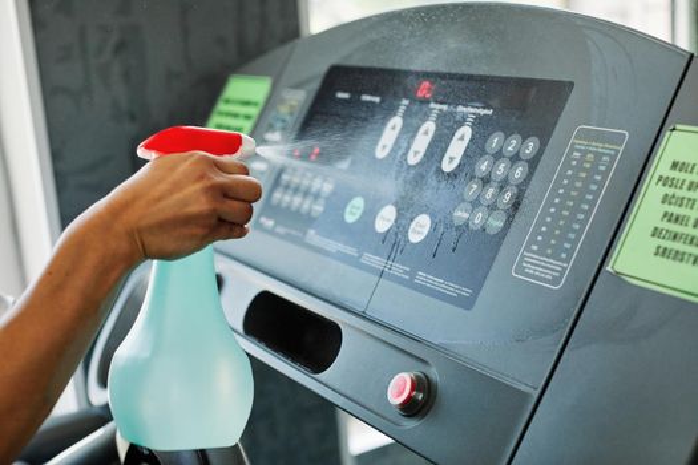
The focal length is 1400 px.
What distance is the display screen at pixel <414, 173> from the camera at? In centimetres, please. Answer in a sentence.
Along the camera's viewing axis, the display screen at pixel <414, 173> is 139.3 cm out.
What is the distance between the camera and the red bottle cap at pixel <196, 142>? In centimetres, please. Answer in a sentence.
The z-distance from the camera to the red bottle cap at pixel <196, 142> is 117.2 cm.
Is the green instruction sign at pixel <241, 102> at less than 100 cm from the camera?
no
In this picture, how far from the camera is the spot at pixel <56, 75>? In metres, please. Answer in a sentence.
From where the picture was taken, the spot at pixel <56, 75> is about 1.732 m away.
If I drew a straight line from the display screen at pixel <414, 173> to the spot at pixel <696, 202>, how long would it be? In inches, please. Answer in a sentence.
The estimated distance from the spot at pixel <696, 202> to the display screen at pixel <414, 173> is 13.3 in.
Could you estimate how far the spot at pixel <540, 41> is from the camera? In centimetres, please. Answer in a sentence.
In this image, the depth of the spot at pixel <540, 41> is roughly 132.9 cm.
